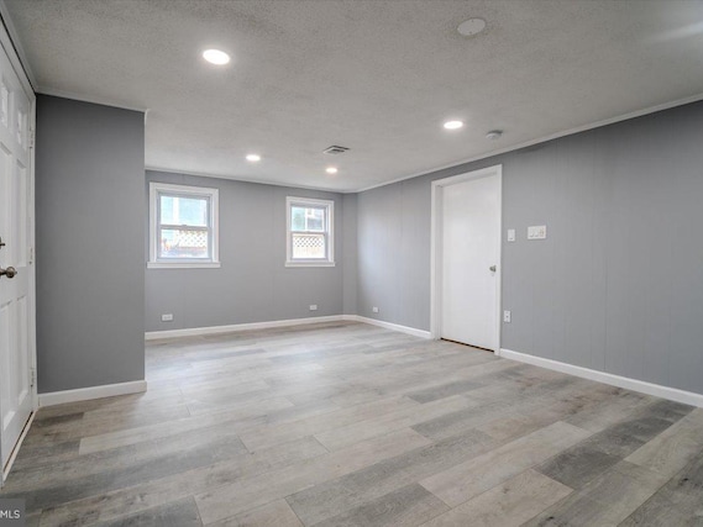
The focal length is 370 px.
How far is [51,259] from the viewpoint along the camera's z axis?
2679 millimetres

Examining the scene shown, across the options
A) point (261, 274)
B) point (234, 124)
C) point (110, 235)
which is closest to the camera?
point (110, 235)

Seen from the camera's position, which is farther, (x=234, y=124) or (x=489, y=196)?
(x=489, y=196)

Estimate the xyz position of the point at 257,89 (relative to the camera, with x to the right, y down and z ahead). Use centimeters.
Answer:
(-71, -130, 272)

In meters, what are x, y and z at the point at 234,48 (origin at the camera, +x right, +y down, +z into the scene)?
(-0.71, -1.29, 2.18)

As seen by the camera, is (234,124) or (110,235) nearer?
(110,235)

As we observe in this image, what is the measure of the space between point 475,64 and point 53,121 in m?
3.06

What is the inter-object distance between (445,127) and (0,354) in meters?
3.73

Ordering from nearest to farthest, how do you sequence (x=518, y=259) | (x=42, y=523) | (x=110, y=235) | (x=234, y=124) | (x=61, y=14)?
(x=42, y=523), (x=61, y=14), (x=110, y=235), (x=234, y=124), (x=518, y=259)

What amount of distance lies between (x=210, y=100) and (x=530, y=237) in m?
3.43

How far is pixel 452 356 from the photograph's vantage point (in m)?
4.36

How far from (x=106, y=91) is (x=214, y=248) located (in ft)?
9.95

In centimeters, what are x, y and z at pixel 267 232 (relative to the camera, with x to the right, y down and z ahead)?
(-139, -51, 598)

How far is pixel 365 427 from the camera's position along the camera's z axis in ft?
8.15

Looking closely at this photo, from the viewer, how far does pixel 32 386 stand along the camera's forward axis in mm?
2571

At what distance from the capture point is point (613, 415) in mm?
2777

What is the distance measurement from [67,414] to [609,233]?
4.69m

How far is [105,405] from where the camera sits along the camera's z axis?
2723 mm

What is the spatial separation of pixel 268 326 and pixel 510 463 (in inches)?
177

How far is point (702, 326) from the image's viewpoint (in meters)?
2.97

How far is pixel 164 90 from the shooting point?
8.87 feet

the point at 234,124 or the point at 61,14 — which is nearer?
the point at 61,14

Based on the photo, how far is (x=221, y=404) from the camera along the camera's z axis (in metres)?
2.82
